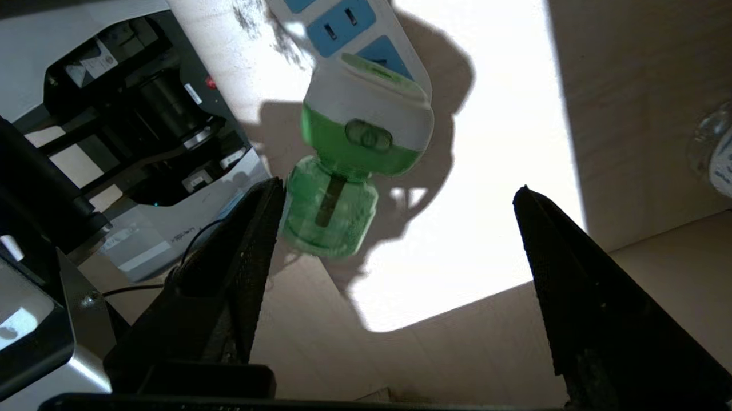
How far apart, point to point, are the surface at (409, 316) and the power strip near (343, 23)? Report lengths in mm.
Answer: 223 mm
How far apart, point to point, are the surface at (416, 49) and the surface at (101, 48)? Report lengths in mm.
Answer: 744 mm
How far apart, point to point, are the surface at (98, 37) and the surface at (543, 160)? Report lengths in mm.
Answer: 806 mm
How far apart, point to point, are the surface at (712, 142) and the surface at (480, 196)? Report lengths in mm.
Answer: 155 mm
